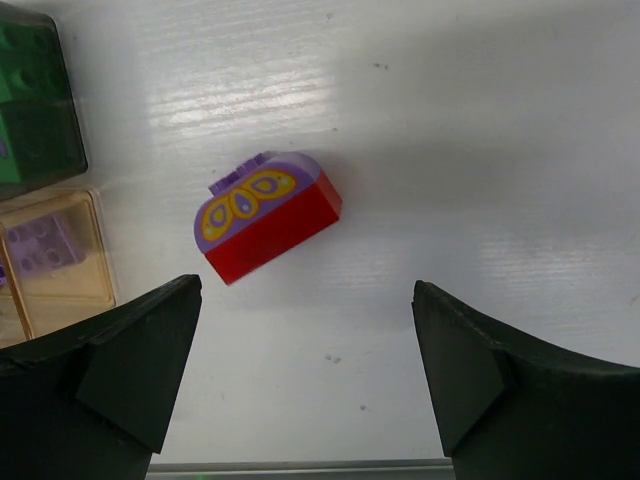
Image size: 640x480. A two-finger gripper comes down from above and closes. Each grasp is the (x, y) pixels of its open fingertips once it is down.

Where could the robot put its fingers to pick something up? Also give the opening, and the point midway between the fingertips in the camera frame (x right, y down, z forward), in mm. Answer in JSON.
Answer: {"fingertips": [[225, 146], [302, 254]], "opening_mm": 65, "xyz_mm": [-27, -20, 195]}

